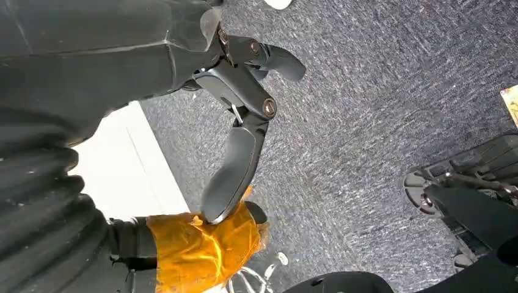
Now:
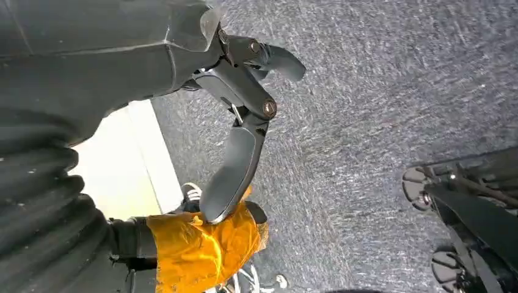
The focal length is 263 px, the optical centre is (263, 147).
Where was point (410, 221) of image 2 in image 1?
[423, 228]
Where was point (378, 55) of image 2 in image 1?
[356, 76]
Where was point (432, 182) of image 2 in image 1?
[432, 183]
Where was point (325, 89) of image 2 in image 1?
[316, 114]
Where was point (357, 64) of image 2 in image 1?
[339, 87]
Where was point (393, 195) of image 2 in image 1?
[401, 204]
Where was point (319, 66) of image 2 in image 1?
[307, 94]
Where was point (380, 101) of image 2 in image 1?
[367, 116]
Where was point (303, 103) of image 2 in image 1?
[299, 130]
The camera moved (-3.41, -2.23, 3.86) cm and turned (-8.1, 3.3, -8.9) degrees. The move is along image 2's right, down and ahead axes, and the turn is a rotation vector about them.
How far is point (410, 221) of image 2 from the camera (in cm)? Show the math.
In image 1: (423, 228)
Lens distortion: small
Corrected for the turn = (423, 228) rotated by (8.1, -3.3, 8.9) degrees = (387, 208)
Disparity in x = 387 − 410 = -23 px
Pixels from centre = 387 − 263 = 124 px
Depth = (focal length × move right − pixels from centre × move ahead) ÷ disparity = (263 × (-3.41) − 124 × 3.86) ÷ (-23) = (-896.83 − 478.64) ÷ (-23) = -1375.47 ÷ (-23) = 59.8 cm
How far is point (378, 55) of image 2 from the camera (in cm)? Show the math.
In image 1: (356, 76)
Lens distortion: small
Corrected for the turn = (356, 76) rotated by (8.1, -3.3, 8.9) degrees = (356, 51)
Disparity in x = 356 − 378 = -22 px
Pixels from centre = 356 − 263 = 93 px
Depth = (focal length × move right − pixels from centre × move ahead) ÷ disparity = (263 × (-3.41) − 93 × 3.86) ÷ (-22) = (-896.83 − 358.98) ÷ (-22) = -1255.81 ÷ (-22) = 57.1 cm
